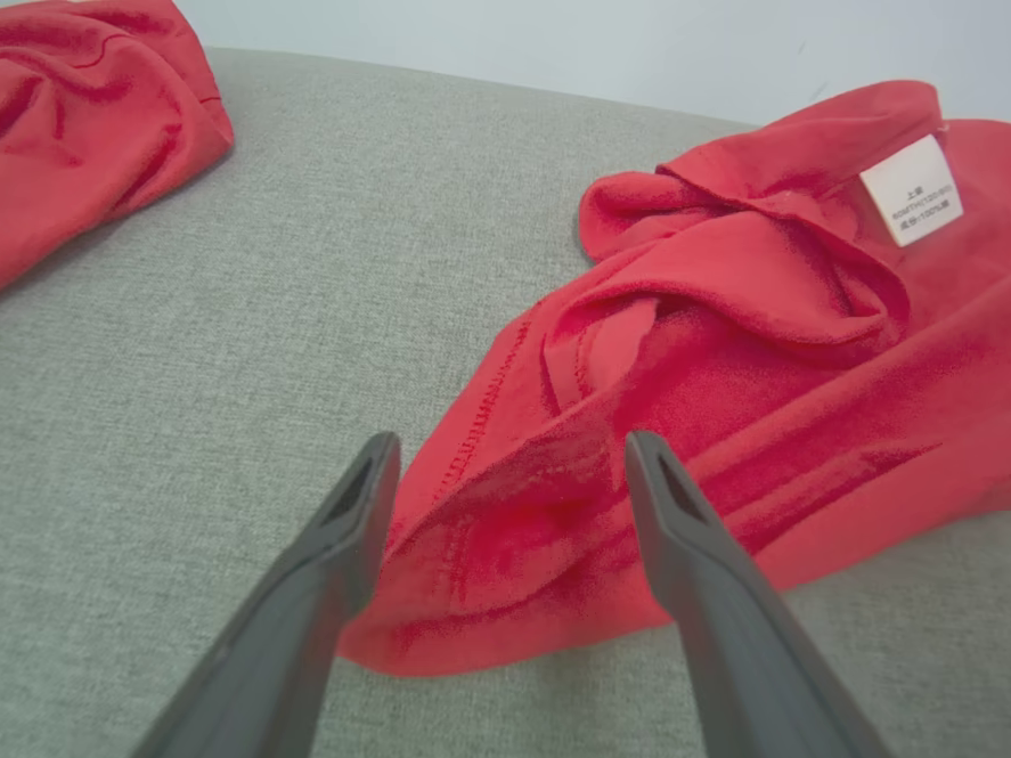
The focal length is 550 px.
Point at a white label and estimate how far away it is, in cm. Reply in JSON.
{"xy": [912, 186], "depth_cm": 19.3}
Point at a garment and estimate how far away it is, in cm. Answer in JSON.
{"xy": [887, 389], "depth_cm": 17.3}
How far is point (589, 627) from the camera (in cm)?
13.5
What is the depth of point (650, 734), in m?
0.12
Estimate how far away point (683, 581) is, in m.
0.08
